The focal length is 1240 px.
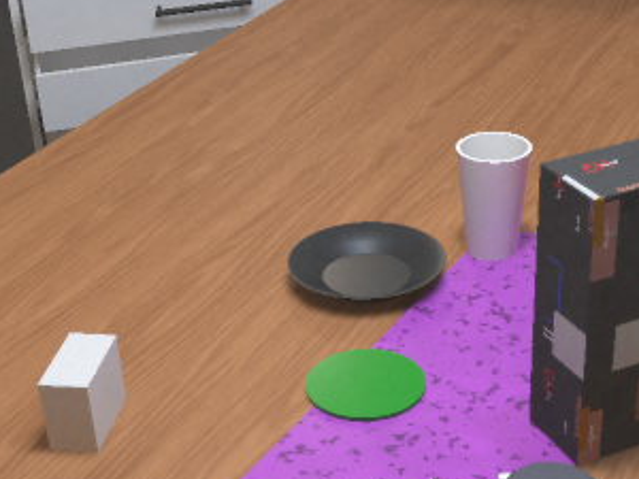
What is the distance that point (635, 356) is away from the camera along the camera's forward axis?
844 millimetres

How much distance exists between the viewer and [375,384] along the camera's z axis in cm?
96.2

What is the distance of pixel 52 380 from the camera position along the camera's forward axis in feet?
2.919

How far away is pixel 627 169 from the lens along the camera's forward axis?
0.804 metres

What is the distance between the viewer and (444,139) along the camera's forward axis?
4.531 ft

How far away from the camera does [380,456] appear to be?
0.888 metres

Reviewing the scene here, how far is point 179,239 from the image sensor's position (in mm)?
1202

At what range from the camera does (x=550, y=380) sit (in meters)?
0.873
